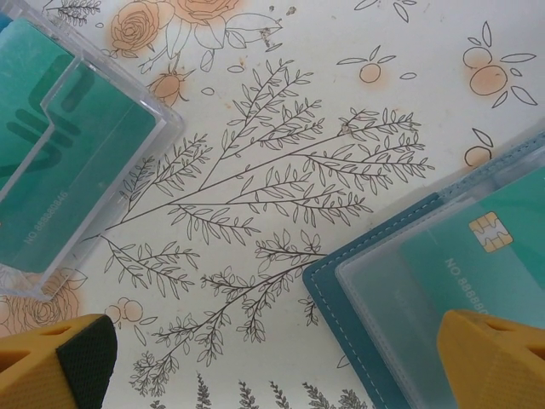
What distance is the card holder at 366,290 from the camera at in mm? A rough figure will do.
121 millimeters
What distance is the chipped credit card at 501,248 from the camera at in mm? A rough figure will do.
108 millimeters
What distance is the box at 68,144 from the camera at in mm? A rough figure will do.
129 millimeters
